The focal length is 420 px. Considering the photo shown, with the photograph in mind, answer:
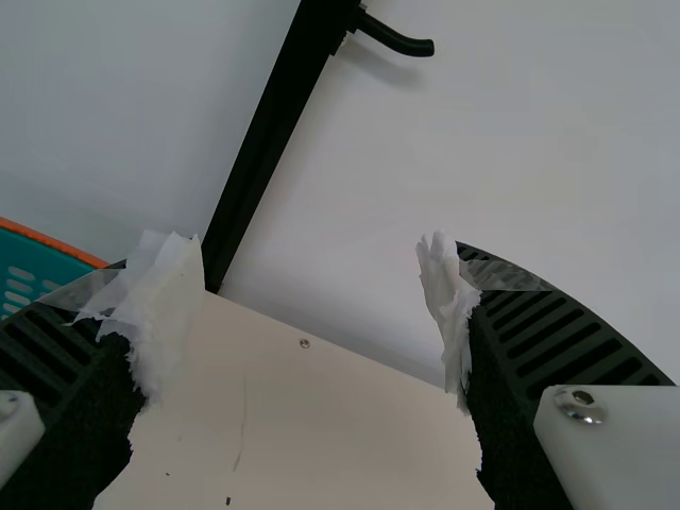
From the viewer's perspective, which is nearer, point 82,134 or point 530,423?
point 530,423

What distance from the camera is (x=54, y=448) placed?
0.224 feet

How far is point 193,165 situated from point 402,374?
395 mm

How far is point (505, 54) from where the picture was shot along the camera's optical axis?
1.336 feet

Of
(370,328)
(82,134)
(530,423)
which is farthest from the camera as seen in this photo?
(370,328)

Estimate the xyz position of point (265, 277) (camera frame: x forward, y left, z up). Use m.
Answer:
(0.583, 0.105, -0.042)

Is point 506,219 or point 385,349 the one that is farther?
point 385,349

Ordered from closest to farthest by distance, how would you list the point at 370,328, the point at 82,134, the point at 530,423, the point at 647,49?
1. the point at 530,423
2. the point at 647,49
3. the point at 82,134
4. the point at 370,328

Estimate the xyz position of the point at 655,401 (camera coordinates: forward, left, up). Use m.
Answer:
(0.066, -0.051, -0.025)

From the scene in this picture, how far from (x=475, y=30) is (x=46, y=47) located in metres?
0.439

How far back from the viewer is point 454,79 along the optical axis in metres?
0.423

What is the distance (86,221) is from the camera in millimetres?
547

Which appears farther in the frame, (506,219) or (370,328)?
(370,328)

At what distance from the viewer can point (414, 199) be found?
50.3cm

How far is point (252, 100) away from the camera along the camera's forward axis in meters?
0.445

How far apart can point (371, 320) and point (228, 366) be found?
8.90 inches

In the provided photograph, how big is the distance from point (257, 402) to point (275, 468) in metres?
0.071

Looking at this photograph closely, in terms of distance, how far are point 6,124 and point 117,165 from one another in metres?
0.128

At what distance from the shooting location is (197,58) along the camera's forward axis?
425 millimetres

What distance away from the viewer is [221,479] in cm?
38.4

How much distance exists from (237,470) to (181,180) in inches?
13.03

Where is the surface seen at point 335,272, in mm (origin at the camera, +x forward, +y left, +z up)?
(570, 7, -33)

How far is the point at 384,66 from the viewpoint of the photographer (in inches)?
16.54
